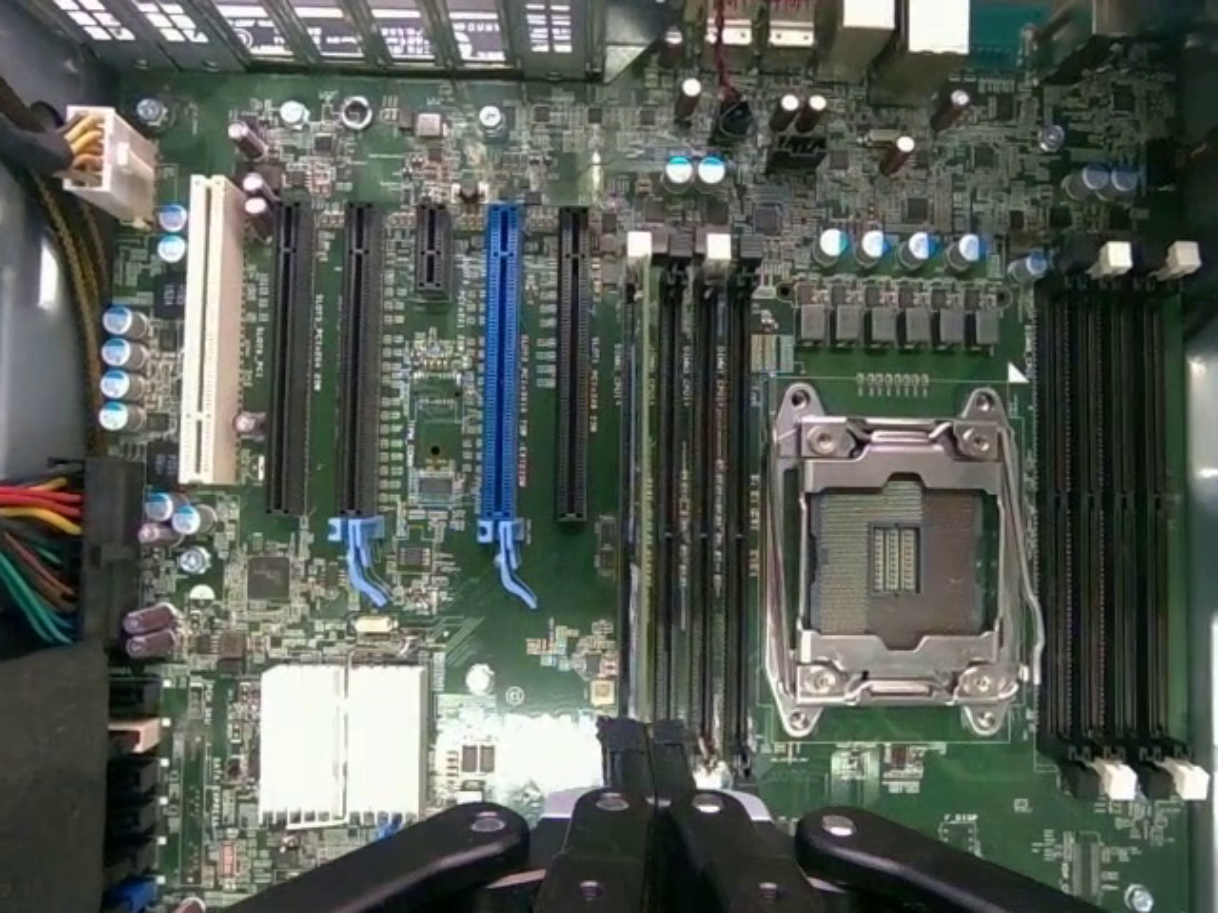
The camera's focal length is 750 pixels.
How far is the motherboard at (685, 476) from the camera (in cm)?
22.3
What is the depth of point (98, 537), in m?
0.20
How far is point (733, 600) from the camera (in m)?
0.22
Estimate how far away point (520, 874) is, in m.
0.09
